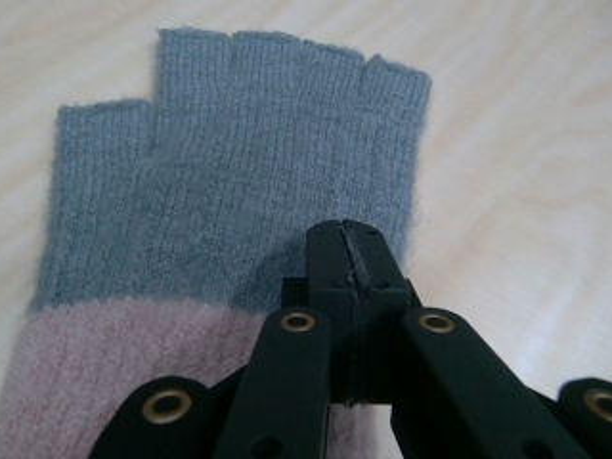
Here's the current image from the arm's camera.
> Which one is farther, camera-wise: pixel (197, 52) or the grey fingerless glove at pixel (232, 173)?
pixel (197, 52)
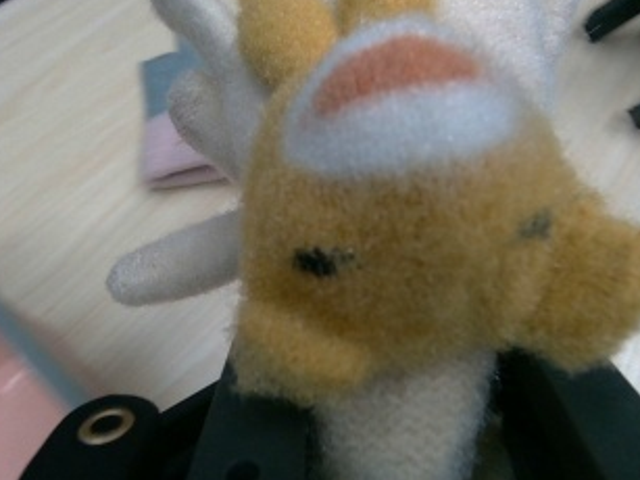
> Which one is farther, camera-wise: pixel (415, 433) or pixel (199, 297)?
pixel (199, 297)
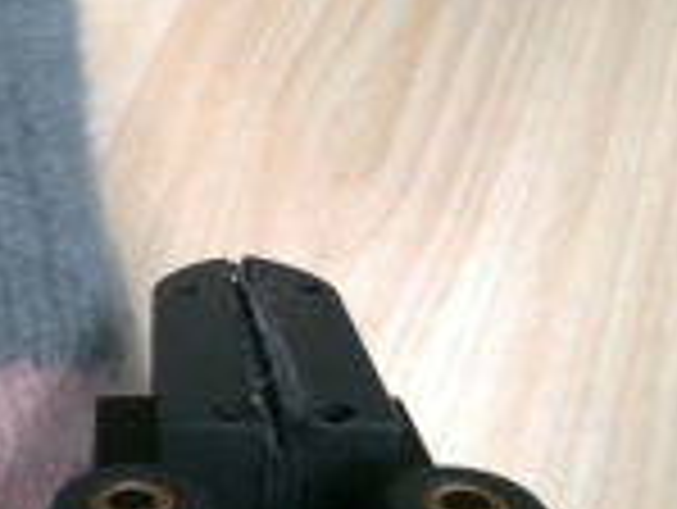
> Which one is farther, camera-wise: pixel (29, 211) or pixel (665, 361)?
pixel (665, 361)
